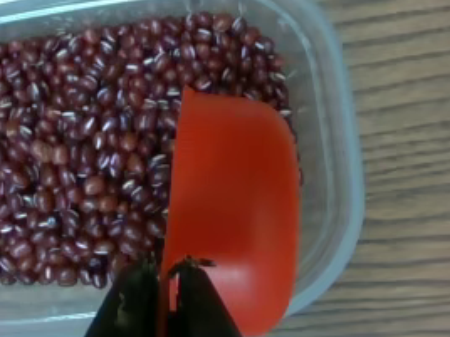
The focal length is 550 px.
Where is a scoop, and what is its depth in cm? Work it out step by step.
Position in the image: (235, 178)
Edges: (169, 207), (298, 221)
Size in pixels = √((298 - 169)² + (221 - 207)²) = 130 px
Physical size ≈ 2.8 cm
Distance from the camera = focal length × physical size / size in pixels = 550 × 2.8 / 130 = 11.8 cm
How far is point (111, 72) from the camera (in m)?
0.19
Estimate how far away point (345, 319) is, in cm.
24.0
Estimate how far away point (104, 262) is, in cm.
19.0
